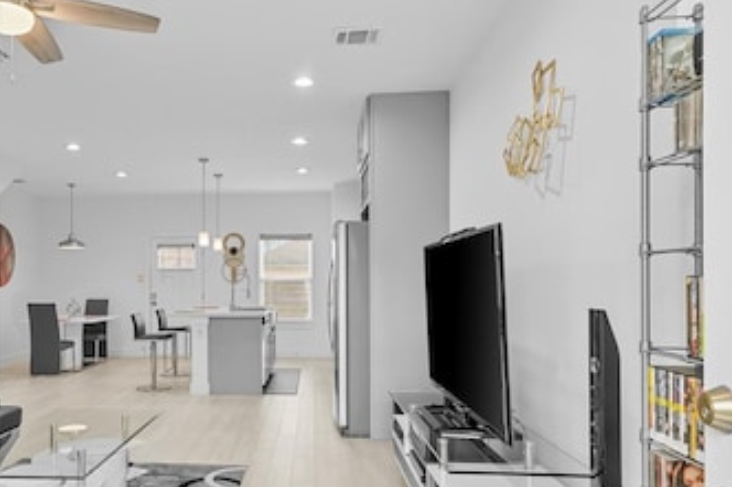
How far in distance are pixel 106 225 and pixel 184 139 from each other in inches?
185

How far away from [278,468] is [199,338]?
10.4 feet

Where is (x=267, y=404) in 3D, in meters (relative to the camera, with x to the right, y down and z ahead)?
(-1.01, 1.64, 6.55)

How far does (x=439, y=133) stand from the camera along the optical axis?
535 centimetres

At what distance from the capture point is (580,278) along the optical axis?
2.72 meters

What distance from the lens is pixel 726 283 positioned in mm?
930

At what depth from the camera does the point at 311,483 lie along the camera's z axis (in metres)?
3.94

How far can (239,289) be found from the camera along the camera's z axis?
1065 cm

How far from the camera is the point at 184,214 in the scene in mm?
10713

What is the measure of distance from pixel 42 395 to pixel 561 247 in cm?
605

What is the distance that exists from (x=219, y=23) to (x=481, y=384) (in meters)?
2.48

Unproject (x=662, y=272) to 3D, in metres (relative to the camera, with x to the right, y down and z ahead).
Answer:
(0.88, 0.09, 2.19)

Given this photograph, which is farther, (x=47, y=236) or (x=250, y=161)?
(x=47, y=236)

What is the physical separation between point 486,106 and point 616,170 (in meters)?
1.83

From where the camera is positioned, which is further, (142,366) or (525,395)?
(142,366)

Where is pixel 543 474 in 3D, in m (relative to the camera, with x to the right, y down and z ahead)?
(0.62, 0.83, 2.46)

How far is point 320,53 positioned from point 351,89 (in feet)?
2.73

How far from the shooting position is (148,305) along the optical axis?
1064 centimetres

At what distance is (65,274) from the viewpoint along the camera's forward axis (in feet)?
34.6

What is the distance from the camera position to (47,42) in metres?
3.10

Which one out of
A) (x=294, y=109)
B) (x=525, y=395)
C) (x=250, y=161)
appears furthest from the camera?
(x=250, y=161)

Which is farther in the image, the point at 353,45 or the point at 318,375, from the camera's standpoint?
the point at 318,375

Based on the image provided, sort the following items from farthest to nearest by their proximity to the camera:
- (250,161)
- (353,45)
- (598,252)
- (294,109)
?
1. (250,161)
2. (294,109)
3. (353,45)
4. (598,252)
